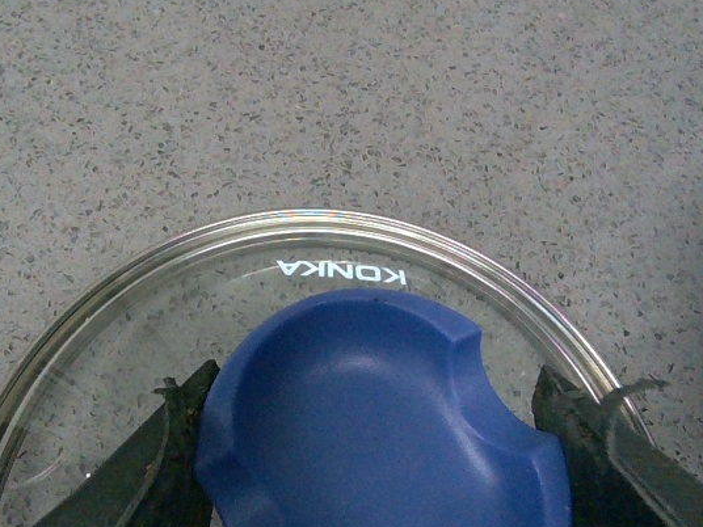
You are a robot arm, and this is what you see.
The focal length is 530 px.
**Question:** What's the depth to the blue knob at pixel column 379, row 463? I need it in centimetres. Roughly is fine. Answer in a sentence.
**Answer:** The depth of the blue knob at pixel column 379, row 463 is 9 centimetres.

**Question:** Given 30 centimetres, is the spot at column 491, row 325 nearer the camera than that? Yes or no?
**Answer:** yes

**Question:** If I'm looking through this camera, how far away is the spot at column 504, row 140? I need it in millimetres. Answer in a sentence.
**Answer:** Along the camera's viewing axis, the spot at column 504, row 140 is 199 millimetres out.

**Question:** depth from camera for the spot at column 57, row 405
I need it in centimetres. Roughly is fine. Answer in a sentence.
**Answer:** The spot at column 57, row 405 has a depth from the camera of 13 centimetres.

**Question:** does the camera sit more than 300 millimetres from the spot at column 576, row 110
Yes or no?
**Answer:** no

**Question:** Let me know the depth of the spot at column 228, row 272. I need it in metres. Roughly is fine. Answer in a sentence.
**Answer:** The distance between the lens and the spot at column 228, row 272 is 0.16 metres.

